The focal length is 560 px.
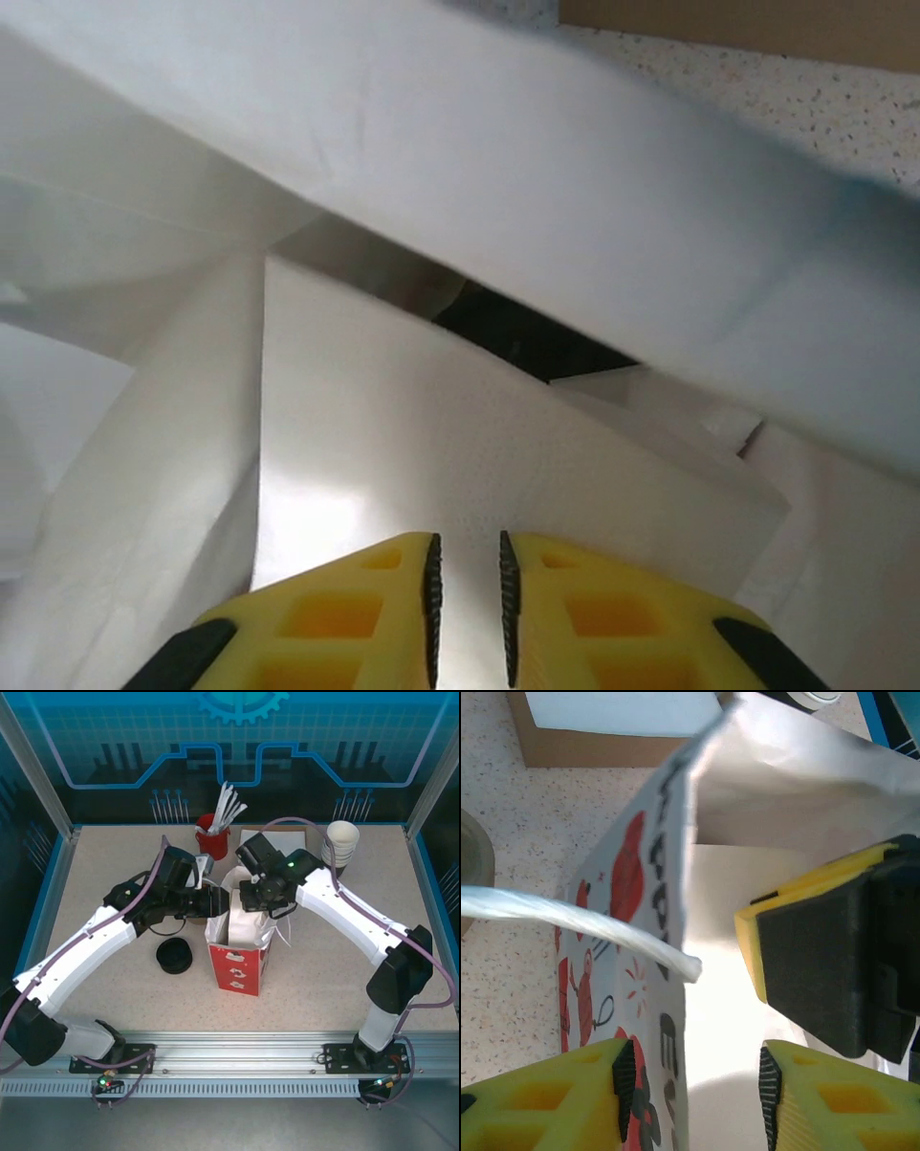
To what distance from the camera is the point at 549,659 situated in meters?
0.058

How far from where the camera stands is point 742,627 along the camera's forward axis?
2.41 inches

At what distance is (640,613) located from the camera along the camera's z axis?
70 mm

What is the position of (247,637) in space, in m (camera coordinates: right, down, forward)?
(-0.023, 0.031, 0.060)

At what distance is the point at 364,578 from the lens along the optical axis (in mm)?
73

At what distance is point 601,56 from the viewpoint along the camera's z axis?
26.5 cm

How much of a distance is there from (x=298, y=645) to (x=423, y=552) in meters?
0.026

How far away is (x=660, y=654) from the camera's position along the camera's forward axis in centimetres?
5.8

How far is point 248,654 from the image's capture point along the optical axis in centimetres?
5.8

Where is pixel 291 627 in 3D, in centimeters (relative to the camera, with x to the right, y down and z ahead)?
(-2.0, 3.3, 6.7)

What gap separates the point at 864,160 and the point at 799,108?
0.036m

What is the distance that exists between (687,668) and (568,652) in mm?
12

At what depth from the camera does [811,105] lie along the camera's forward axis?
0.250 metres

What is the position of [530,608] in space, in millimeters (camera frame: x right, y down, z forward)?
(8, 31, 68)

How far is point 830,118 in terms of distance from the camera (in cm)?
24.9

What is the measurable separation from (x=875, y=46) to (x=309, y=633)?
0.294 m
